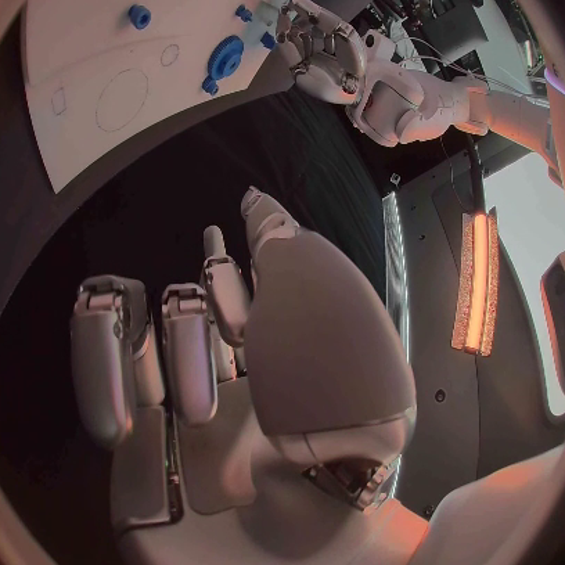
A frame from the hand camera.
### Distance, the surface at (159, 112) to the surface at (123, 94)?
roughly 7.9 cm

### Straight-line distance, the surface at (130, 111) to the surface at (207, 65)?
roughly 11.9 cm

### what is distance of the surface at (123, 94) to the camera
roughly 10.1 cm

